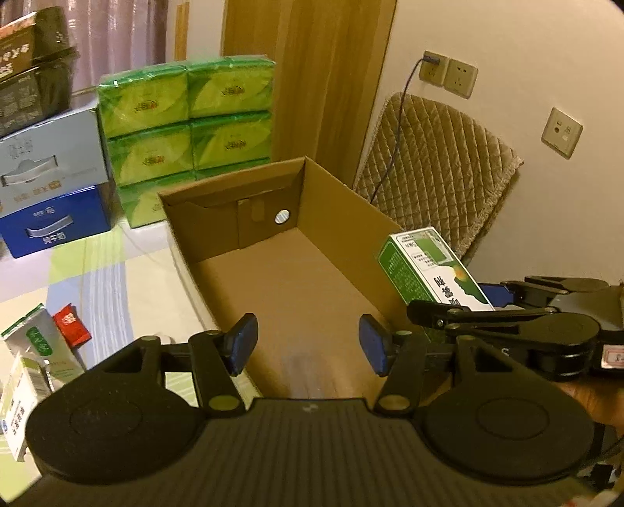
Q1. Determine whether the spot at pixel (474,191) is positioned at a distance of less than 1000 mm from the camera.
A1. yes

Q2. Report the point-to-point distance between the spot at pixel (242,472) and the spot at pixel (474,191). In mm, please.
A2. 709

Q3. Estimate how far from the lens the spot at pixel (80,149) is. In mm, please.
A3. 308

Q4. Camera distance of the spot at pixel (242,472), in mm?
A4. 39

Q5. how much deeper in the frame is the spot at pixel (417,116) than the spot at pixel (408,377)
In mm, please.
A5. 611

